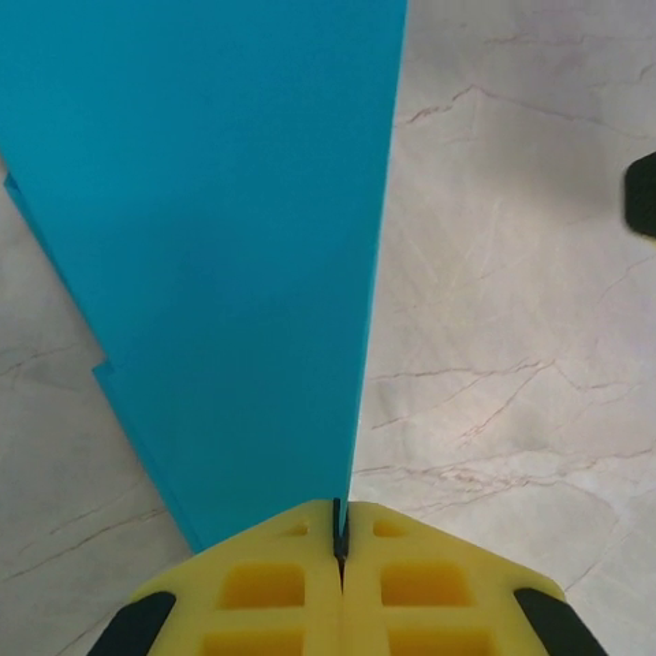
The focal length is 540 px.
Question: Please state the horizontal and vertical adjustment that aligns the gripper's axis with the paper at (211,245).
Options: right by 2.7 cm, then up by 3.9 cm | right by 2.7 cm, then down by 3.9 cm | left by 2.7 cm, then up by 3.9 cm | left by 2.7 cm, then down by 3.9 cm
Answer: left by 2.7 cm, then up by 3.9 cm

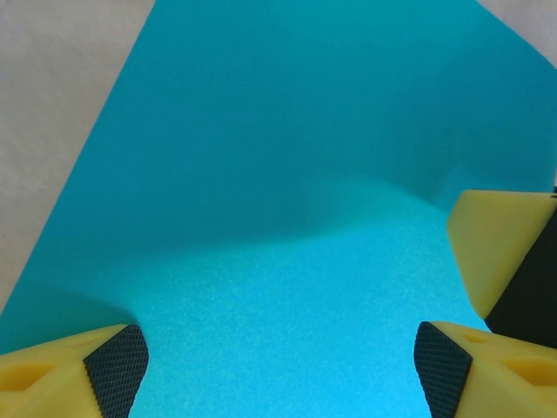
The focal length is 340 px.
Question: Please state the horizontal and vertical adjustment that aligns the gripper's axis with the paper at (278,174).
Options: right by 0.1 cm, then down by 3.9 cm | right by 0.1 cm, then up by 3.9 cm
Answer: right by 0.1 cm, then up by 3.9 cm

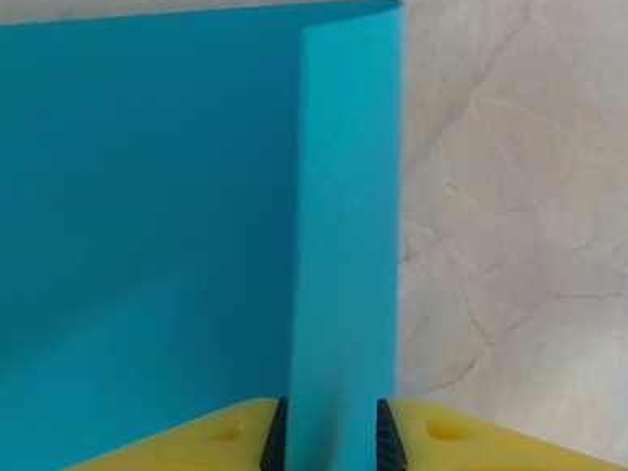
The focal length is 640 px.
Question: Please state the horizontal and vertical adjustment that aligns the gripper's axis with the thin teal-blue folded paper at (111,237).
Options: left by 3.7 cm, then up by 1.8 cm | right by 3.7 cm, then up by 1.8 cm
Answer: left by 3.7 cm, then up by 1.8 cm

